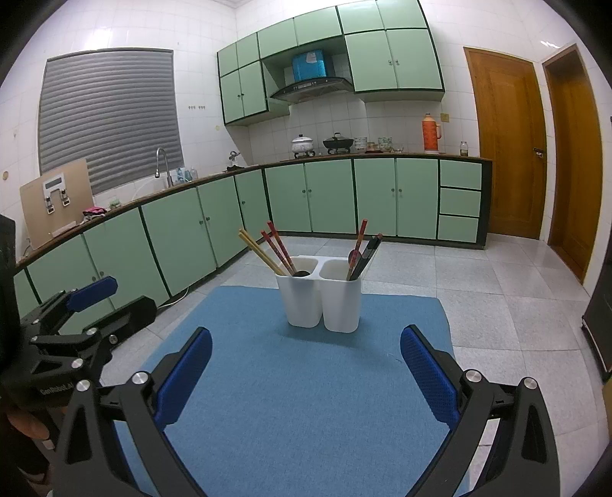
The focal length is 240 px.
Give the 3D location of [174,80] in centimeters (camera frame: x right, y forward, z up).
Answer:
(-134.7, 159.3, 184.6)

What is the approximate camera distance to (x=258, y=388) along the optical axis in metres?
0.328

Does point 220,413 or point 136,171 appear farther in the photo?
point 136,171

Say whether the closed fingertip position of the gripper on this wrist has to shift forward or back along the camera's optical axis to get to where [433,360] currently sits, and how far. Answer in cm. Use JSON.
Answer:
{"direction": "back", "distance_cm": 5.3}

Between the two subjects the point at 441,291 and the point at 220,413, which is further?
the point at 441,291

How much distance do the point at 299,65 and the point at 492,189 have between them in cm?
238.4

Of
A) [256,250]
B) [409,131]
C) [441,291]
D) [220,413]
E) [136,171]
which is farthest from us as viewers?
[409,131]

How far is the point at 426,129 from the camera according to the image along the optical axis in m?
1.526

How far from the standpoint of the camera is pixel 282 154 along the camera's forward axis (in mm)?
2697

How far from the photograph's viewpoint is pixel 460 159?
1.441 meters

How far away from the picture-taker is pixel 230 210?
6.401ft

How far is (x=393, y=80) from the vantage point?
1.450 metres

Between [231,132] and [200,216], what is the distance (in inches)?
58.28

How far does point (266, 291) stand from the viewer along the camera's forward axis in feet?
1.941

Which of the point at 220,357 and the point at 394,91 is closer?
the point at 220,357

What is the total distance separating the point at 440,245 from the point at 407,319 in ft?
5.720

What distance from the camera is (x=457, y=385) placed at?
61 millimetres

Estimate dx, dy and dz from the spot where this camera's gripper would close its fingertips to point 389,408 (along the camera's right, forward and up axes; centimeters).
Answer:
(11.5, 13.7, -16.9)

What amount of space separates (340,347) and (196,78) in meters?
2.884

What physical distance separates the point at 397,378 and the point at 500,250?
2.100 m

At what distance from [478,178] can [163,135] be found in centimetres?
279.8

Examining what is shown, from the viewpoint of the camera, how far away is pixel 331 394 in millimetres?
306

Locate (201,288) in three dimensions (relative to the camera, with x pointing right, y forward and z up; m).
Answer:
(-0.814, 1.700, -0.220)

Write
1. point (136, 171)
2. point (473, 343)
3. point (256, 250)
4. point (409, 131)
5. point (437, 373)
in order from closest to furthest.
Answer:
1. point (437, 373)
2. point (256, 250)
3. point (473, 343)
4. point (136, 171)
5. point (409, 131)

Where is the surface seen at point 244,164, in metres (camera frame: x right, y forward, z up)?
(-0.781, 2.741, 1.218)

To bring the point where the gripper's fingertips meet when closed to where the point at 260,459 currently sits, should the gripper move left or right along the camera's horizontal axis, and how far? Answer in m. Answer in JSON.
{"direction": "left", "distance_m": 0.058}

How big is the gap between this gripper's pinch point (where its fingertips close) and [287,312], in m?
0.331
